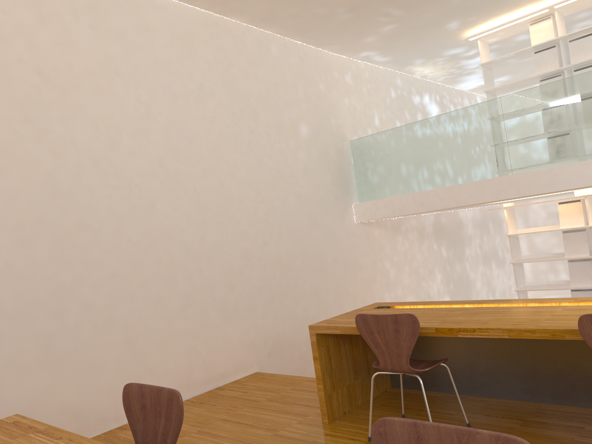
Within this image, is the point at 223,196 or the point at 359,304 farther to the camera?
the point at 359,304

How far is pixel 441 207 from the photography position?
5.34 m

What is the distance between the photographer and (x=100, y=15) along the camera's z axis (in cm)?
397

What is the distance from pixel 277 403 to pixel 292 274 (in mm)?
1712

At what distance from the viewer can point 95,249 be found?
370 cm

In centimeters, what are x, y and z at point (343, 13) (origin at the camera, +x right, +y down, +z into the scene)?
(48, -212, 521)

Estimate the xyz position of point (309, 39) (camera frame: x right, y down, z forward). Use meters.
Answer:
(0.15, -2.03, 5.70)

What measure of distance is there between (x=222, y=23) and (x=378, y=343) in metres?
3.54

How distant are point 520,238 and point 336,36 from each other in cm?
630

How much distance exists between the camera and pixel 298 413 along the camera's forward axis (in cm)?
339

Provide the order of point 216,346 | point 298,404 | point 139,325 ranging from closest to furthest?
point 298,404
point 139,325
point 216,346

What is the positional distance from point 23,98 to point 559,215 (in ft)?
17.7

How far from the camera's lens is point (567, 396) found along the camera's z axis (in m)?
2.88

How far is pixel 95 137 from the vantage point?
3.81 m

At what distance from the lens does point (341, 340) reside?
3.32 m

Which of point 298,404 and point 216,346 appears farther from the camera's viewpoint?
point 216,346

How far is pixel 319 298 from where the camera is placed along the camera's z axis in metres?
5.44

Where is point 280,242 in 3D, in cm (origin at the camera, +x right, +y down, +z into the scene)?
(-16, 20, 511)

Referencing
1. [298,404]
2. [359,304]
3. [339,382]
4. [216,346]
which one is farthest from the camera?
[359,304]

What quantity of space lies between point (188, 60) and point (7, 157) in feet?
5.99

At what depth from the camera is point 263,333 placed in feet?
15.7

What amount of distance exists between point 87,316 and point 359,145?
3.70m
